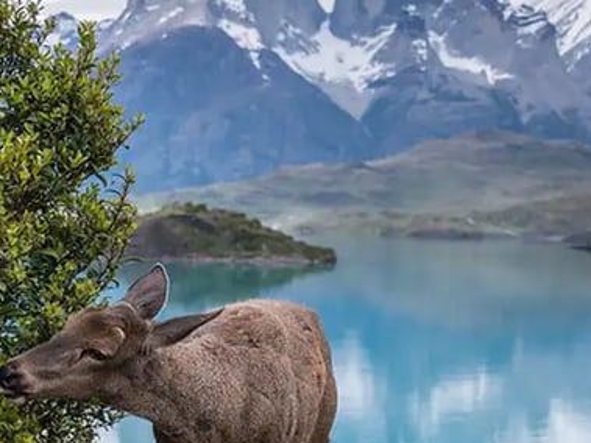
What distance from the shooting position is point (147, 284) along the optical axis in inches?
387

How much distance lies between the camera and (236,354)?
10462mm

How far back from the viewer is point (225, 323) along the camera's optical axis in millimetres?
10749

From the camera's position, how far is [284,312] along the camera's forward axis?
37.6ft

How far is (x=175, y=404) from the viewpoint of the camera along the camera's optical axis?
32.6 feet

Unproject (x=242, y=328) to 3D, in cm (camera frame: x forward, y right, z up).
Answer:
(1078, -36, -73)

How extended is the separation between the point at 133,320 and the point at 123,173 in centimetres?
148

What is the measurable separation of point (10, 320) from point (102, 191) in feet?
4.10

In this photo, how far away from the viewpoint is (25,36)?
10726mm

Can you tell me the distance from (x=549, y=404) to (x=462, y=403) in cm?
377

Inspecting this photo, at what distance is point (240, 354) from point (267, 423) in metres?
0.49

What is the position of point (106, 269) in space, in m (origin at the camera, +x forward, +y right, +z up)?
(10.71, -1.29, -0.32)

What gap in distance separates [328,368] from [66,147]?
2.83 metres

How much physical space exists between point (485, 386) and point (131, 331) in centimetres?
6606

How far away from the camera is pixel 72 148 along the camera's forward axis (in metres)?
10.6

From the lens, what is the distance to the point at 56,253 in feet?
33.8

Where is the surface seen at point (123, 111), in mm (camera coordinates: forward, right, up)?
(10568, -1149, 735)

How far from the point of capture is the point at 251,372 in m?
10.5

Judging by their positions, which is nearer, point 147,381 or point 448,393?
point 147,381
